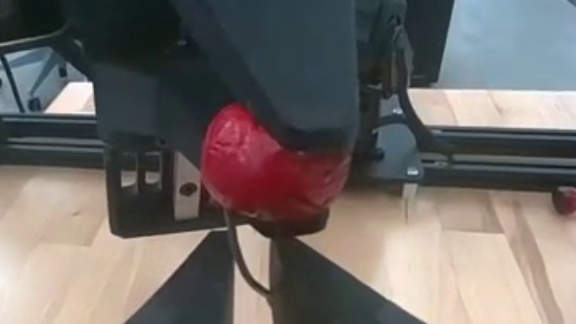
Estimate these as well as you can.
<question>What depth would a depth sensor at the camera report for the spot at pixel (505, 243), in cm? Write numbers in words.</question>
<answer>forty-four centimetres</answer>
<question>Is the spot at pixel (317, 41) less than 5.2 centimetres out from the lens? Write 1 for yes and 0 for no.</question>
<answer>0</answer>
<question>In the actual world, the spot at pixel (385, 68) is how far from the spot at pixel (505, 243), in cm? Write numbers in words.</question>
<answer>seventeen centimetres</answer>
<question>The spot at pixel (317, 41) is how far from the spot at pixel (295, 279), in cm? Write numbers in words.</question>
<answer>four centimetres</answer>
<question>Which one's further back, the spot at pixel (295, 279) or the spot at pixel (563, 166)?</question>
<answer>the spot at pixel (563, 166)</answer>
<question>What's the depth to the spot at pixel (275, 5), in cm? Write numbers in words.</question>
<answer>nine centimetres</answer>
<question>How far is the spot at pixel (385, 68) from where the picture was taken, in cm? Write numbers in words.</question>
<answer>forty-two centimetres</answer>
